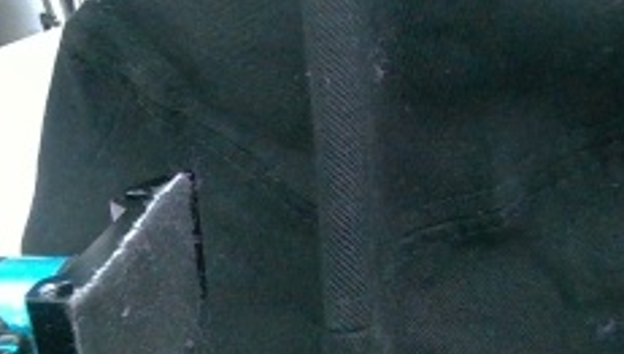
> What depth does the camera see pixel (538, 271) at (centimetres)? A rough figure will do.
Approximately 13 centimetres.
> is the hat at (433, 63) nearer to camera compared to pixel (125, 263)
No
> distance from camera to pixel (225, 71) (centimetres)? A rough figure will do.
The depth is 14 centimetres.
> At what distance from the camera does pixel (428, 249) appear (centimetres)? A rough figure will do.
Close to 13 centimetres.
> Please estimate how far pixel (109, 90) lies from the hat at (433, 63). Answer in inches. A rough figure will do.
Around 3 inches.
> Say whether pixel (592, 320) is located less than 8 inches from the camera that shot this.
Yes
